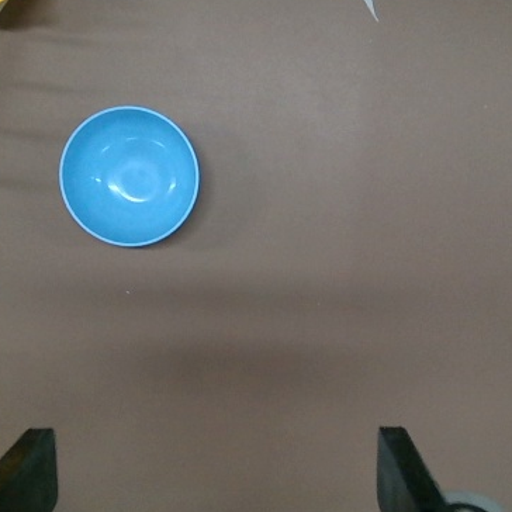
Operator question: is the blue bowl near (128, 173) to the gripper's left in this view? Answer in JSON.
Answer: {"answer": true}
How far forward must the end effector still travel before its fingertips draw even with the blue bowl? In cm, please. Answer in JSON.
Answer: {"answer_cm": 40.6}
